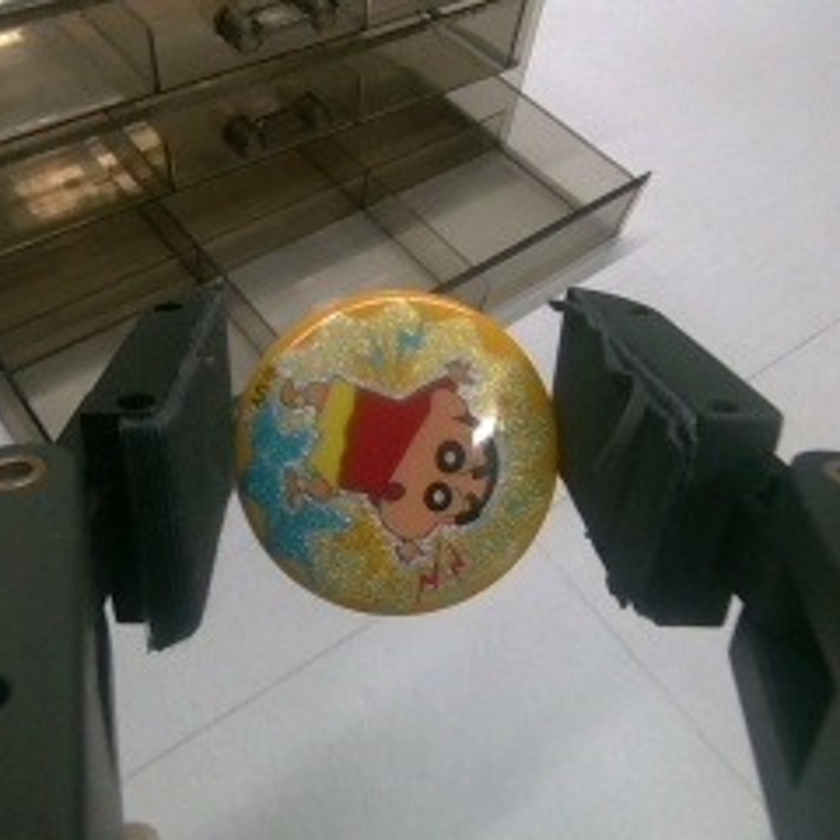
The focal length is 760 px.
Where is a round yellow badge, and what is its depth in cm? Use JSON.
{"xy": [397, 453], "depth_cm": 10.3}
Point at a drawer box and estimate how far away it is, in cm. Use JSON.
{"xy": [180, 145], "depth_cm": 22.4}
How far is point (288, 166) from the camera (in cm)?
28.0
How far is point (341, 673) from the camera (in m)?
0.19
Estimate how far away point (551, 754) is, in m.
0.18
